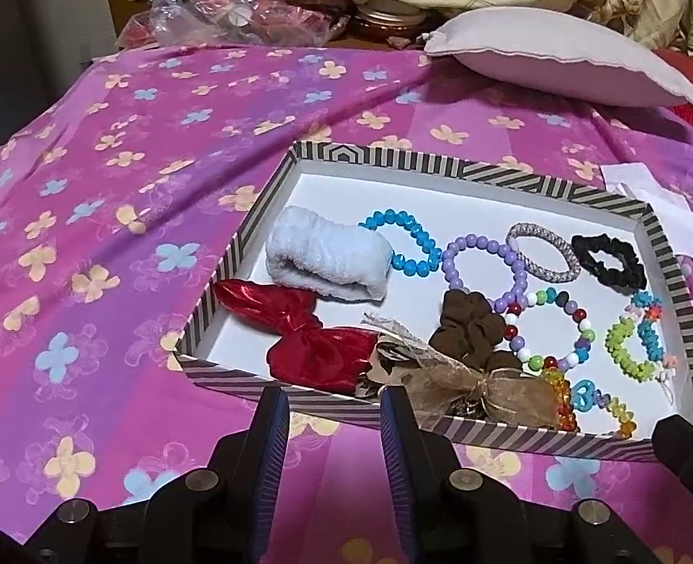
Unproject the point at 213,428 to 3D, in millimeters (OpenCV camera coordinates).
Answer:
(-78, 86, 232)

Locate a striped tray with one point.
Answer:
(405,163)

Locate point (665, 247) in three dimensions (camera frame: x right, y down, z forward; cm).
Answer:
(26.5, -3.0, 28.2)

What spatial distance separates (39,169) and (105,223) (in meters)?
0.241

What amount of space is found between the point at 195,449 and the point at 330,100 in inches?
16.82

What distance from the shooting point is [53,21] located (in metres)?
1.093

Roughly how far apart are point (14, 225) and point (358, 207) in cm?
37.8

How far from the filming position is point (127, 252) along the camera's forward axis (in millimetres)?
328

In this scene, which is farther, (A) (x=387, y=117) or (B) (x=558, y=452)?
(A) (x=387, y=117)

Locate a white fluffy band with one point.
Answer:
(325, 257)

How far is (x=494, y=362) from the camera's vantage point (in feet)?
0.766

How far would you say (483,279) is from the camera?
0.302 meters

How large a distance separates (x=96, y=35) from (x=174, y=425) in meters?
1.568

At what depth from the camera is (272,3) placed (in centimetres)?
73.6

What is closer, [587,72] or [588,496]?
[588,496]

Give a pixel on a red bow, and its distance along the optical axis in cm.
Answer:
[308,334], 24.3 cm

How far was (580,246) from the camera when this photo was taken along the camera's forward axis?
0.314 metres

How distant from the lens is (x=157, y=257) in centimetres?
32.5

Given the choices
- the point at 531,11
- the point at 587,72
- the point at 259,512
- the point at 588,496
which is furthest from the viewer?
the point at 531,11

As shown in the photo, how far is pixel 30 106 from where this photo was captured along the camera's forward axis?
1.022 m
